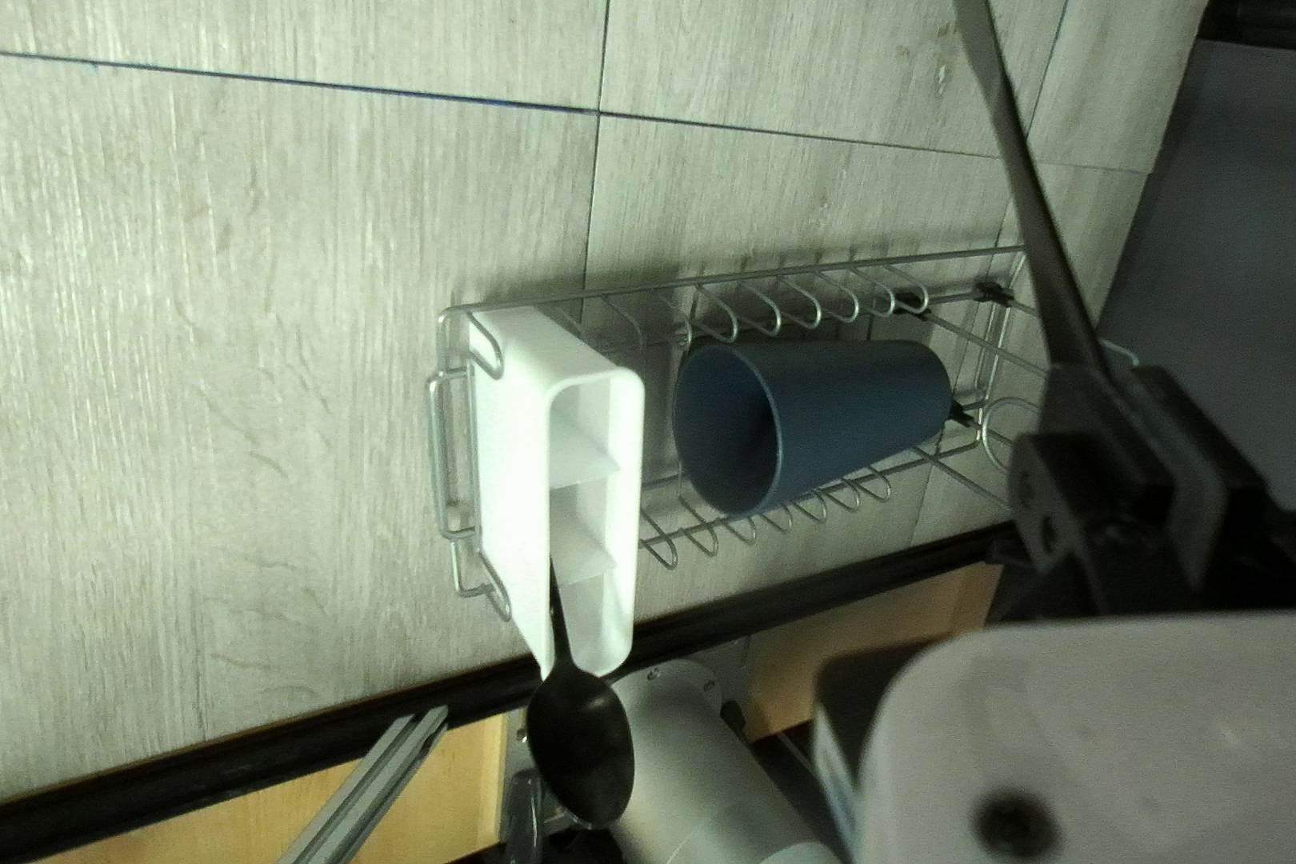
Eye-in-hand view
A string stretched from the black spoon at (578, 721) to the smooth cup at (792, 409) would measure 171 mm.
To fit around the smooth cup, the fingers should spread 77 mm.
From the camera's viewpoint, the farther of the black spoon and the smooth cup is the smooth cup.
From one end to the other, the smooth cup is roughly 156 mm.
